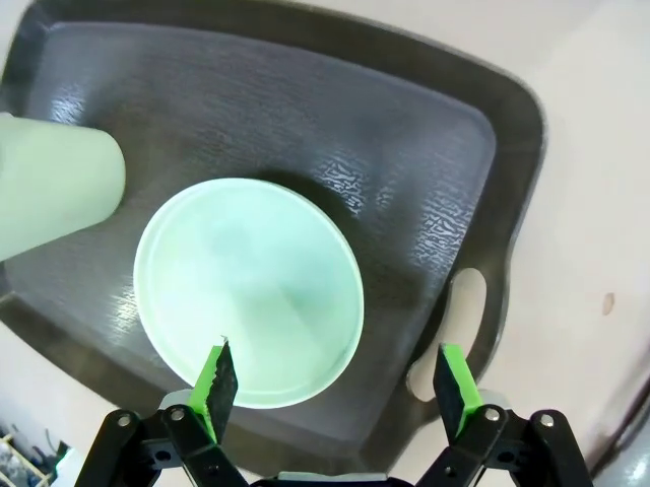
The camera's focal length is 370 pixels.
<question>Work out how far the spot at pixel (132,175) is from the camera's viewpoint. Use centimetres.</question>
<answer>about 21.6 centimetres</answer>
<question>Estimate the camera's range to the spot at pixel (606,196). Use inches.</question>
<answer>about 7.1 inches</answer>
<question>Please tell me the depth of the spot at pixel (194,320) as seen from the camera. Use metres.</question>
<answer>about 0.184 metres</answer>
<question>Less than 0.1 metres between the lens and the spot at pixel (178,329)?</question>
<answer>no</answer>
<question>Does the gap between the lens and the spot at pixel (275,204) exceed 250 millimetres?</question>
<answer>no</answer>
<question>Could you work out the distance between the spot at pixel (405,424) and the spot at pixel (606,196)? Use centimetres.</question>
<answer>about 19.0 centimetres</answer>
